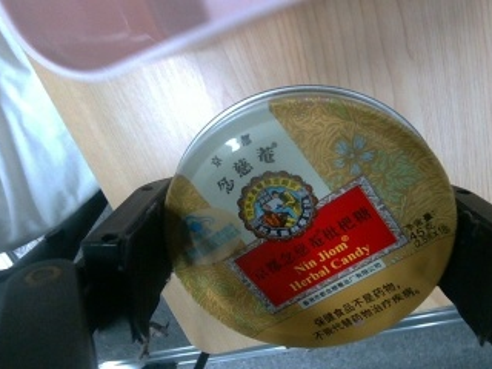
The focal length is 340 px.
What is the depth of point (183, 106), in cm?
24.3
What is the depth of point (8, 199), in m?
0.289
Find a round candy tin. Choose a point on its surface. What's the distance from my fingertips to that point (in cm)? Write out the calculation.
Where the fingertips would meet: at (291, 203), depth ≈ 11.2 cm
Round candy tin: at (312, 206), depth ≈ 7.7 cm
Ahead = object depth − fingertip depth = 7.7 − 11.2 = -3.5 cm
Right of the fingertips ≈ 0.2 cm
Down from the fingertips ≈ -0.1 cm
Total distance = √(ahead² + right² + down²) = √((-3.5)² + 0.2² + (-0.1)²) = 3.5 cm
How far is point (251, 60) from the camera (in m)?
0.228
